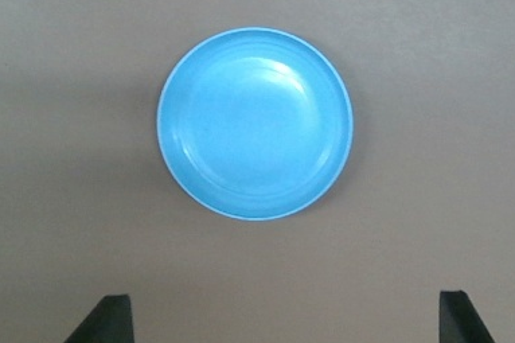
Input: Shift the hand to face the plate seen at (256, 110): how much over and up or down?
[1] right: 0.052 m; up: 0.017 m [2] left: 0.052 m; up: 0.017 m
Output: 2
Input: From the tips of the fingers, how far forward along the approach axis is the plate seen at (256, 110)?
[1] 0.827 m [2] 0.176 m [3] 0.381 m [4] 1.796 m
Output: 3
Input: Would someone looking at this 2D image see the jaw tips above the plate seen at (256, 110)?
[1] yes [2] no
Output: 2
